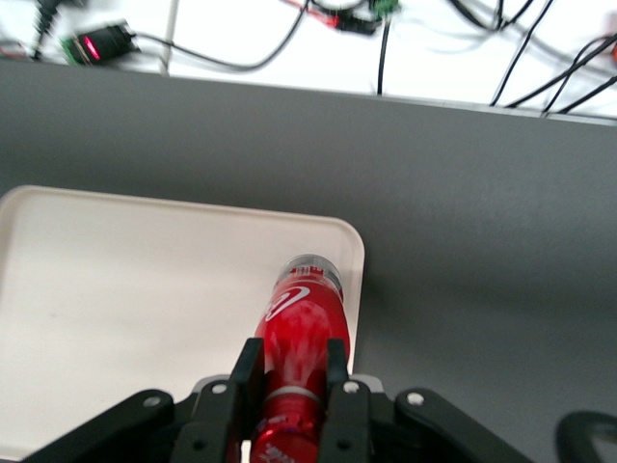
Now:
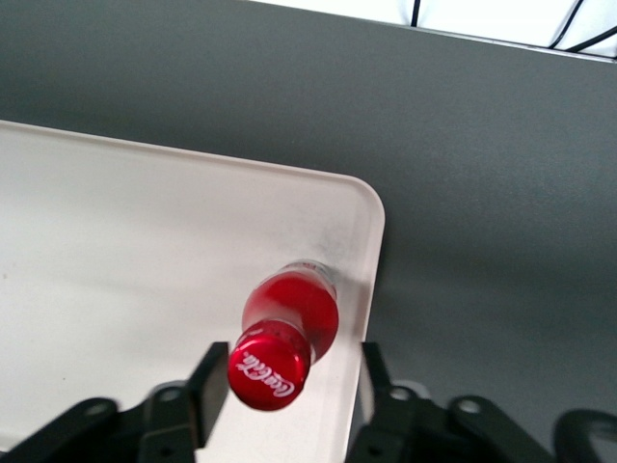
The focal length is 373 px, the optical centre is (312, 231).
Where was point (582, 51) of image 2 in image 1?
[517, 107]
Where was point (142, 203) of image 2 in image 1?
[165, 248]
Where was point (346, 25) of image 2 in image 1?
[325, 97]
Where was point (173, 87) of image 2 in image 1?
[188, 153]
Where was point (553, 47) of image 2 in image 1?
[493, 105]
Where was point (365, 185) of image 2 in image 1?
[347, 225]
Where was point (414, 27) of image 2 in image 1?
[380, 96]
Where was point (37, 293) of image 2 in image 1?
[79, 328]
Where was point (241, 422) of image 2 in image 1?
hidden
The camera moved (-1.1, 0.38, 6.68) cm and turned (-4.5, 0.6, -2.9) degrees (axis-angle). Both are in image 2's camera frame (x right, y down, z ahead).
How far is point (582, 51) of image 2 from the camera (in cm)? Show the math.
Match in image 1: (517, 107)
Lens distortion: small
With the camera's turn undone = (517, 107) rotated by (4.5, -0.6, 2.9) degrees = (525, 85)
Parallax in x = 525 - 582 = -57 px
Pixels from centre = 525 - 312 = 213 px
Depth = (focal length * move right - pixels from centre * move ahead) / parallax = (373 * (-1.1) - 213 * 6.68) / (-57) = (-410.3 - 1422.84) / (-57) = -1833.14 / (-57) = 32.2 cm
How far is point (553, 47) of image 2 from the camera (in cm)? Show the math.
Match in image 1: (493, 105)
Lens distortion: small
With the camera's turn undone = (493, 105) rotated by (4.5, -0.6, 2.9) degrees = (500, 82)
Parallax in x = 500 - 553 = -53 px
Pixels from centre = 500 - 312 = 188 px
Depth = (focal length * move right - pixels from centre * move ahead) / parallax = (373 * (-1.1) - 188 * 6.68) / (-53) = (-410.3 - 1255.84) / (-53) = -1666.14 / (-53) = 31.4 cm
